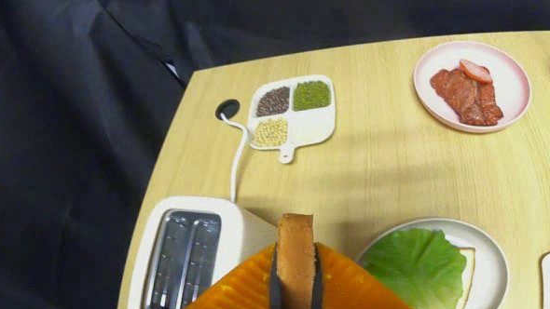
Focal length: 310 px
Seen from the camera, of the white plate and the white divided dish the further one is the white divided dish.
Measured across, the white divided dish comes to 15.9 cm.
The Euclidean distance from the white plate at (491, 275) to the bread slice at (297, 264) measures 31.0 cm.
